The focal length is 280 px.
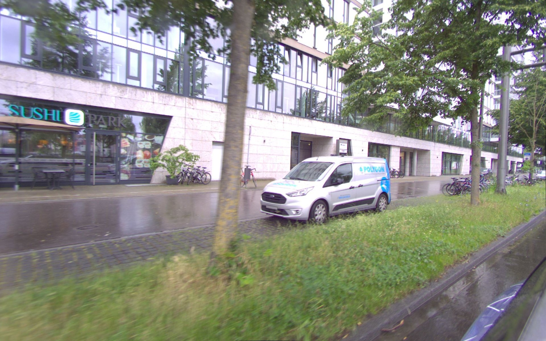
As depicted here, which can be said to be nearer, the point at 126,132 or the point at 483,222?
the point at 483,222

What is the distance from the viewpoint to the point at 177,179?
1506 centimetres

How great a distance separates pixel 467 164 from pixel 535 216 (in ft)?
160

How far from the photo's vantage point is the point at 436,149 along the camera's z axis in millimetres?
40375

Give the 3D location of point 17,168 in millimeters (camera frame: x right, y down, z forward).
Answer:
(-9626, 50, 10785)

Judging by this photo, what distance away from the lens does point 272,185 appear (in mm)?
7570

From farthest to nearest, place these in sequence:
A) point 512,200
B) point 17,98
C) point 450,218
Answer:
point 17,98 > point 512,200 > point 450,218

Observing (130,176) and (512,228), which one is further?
(130,176)

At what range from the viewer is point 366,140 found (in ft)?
94.0

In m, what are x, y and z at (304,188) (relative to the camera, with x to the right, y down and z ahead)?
(0.86, 0.51, 6.99)

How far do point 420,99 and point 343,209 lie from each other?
6.16 m

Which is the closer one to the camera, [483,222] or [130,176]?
[483,222]

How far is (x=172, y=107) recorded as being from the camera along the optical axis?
15878 millimetres

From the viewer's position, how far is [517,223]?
720 cm

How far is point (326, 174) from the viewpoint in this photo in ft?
24.3

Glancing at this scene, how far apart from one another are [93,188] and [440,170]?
44096 mm

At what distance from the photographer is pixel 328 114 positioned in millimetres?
26253

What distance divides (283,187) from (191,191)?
23.0ft

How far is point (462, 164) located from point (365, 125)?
46.8 metres

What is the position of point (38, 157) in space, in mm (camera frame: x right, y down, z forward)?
(-10063, -406, 12294)

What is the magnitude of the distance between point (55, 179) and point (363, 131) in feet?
81.4

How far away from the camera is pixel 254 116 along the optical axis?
19542 mm

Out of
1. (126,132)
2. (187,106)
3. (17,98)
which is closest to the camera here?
(17,98)
